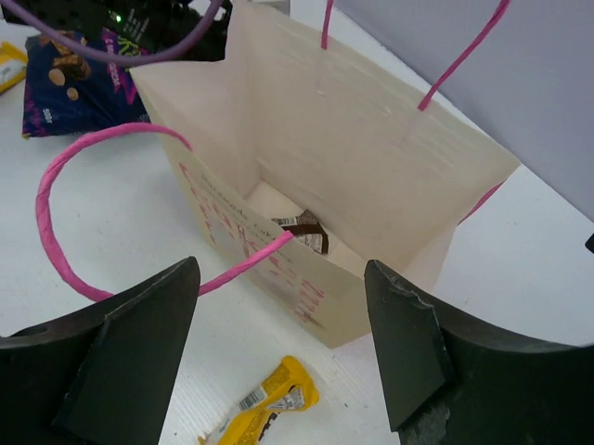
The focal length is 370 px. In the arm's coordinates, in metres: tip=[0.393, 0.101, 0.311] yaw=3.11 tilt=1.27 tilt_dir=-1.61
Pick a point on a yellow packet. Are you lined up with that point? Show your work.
Yellow packet: pixel (288, 391)
Spot straight below the gripper: (279, 336)
Offset right in the image ≈ 0.010 m
Offset up in the image ≈ -0.058 m
Image right, in the arm's axes = (cos(yaw), sin(yaw)) = (cos(3.11), sin(3.11)) = (-1.000, 0.032)
Image up, in the arm's axes = (-sin(yaw), cos(yaw)) = (-0.032, -1.000)
Move = offset right × image right + offset up × image up = 0.010 × (-1.000, 0.032) + (-0.058) × (-0.032, -1.000) = (-0.008, 0.058) m
Target = tip + move = (0.393, 0.101) + (-0.008, 0.058) = (0.385, 0.159) m
Length of the move = √((-0.008)² + 0.058²) = 0.059 m
Lined up (within 0.02 m)? 0.059 ≥ 0.02, so no
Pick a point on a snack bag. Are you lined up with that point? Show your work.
Snack bag: pixel (75, 95)
Spot straight below the gripper: (279, 336)
Offset right in the image ≈ -0.261 m
Offset up in the image ≈ 0.276 m
Image right, in the arm's axes = (cos(yaw), sin(yaw)) = (cos(3.11), sin(3.11)) = (-1.000, 0.032)
Image up, in the arm's axes = (-sin(yaw), cos(yaw)) = (-0.032, -1.000)
Move = offset right × image right + offset up × image up = -0.261 × (-1.000, 0.032) + 0.276 × (-0.032, -1.000) = (0.252, -0.284) m
Target = tip + move = (0.393, 0.101) + (0.252, -0.284) = (0.645, -0.183) m
Length of the move = √(0.252² + (-0.284)²) = 0.380 m
Lined up (within 0.02 m)? 0.380 ≥ 0.02, so no
